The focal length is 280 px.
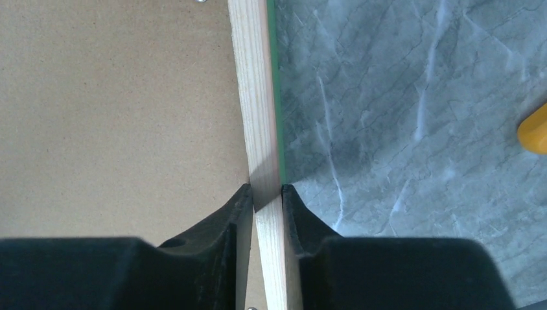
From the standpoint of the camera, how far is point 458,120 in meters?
0.13

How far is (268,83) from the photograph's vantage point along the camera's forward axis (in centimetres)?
12.3

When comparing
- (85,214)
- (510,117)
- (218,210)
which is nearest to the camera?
(218,210)

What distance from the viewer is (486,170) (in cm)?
13.8

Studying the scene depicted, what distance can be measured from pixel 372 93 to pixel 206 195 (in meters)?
0.11

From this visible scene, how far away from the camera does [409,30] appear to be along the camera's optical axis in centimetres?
11.7

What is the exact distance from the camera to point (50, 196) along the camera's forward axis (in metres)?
0.19

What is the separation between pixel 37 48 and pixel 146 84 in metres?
0.06

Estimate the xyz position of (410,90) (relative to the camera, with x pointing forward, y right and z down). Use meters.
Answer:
(0.127, 0.063, -0.030)

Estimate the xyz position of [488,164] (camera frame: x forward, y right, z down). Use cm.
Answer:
(13.6, 10.7, 0.5)

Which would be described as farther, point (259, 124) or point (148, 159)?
point (148, 159)

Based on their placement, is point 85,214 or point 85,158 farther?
point 85,214

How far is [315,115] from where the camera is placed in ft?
0.46

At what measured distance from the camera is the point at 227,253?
0.238 feet

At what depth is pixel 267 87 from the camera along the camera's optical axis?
0.405ft

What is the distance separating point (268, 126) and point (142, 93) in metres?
0.07

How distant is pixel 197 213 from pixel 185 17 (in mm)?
112

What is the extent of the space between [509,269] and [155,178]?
21.6cm

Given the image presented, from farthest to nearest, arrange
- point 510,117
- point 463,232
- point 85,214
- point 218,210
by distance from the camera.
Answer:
point 85,214, point 463,232, point 510,117, point 218,210

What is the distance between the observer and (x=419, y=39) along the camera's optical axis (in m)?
0.12

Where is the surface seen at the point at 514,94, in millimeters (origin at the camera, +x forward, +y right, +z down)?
(121, 107, -27)

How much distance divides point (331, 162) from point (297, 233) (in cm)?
7.6

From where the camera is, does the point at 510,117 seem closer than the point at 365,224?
Yes
